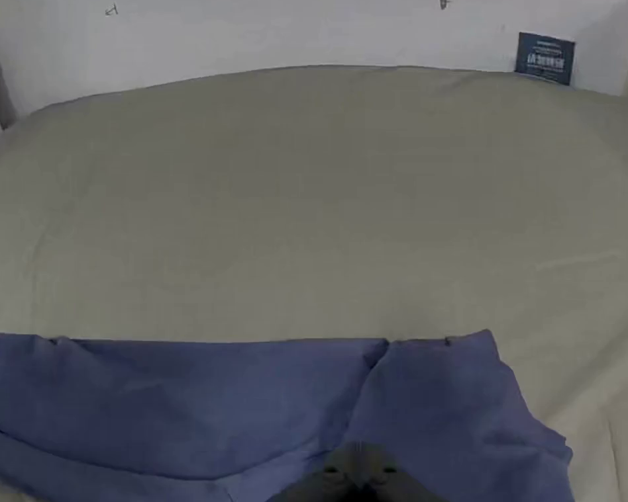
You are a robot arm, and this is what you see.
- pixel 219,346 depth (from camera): 11 inches
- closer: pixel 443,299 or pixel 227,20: Pixel 443,299
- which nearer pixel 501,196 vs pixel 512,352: Pixel 512,352
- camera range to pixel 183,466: 8 inches
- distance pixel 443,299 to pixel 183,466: 9 inches
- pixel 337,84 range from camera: 30 inches
